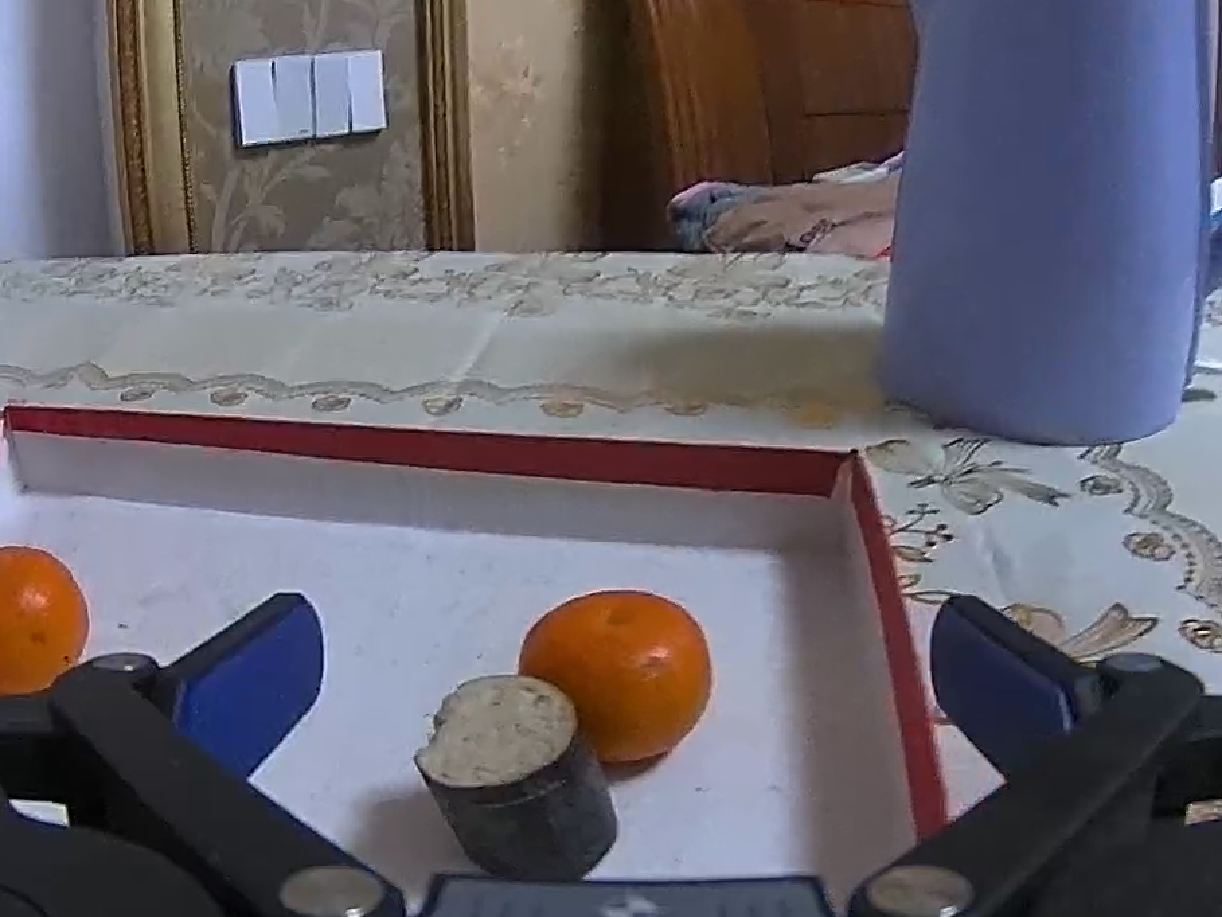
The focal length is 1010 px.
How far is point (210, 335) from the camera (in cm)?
53.3
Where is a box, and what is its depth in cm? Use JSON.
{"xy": [426, 550], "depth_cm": 31.2}
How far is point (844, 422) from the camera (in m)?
0.417
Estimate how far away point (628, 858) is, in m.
0.193
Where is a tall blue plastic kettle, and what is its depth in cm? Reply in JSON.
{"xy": [1061, 252], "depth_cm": 38.3}
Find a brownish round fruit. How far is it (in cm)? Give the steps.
Position in the image: (628, 659)
Edge pixels: (567, 602), (687, 733)
Span in pixels = √((687 - 567)² + (733 - 602)²) = 178 px
True span ≈ 4.1 cm
Distance from the camera = focal length × true span / span in pixels = 1010 × 4.1 / 178 = 23.3 cm
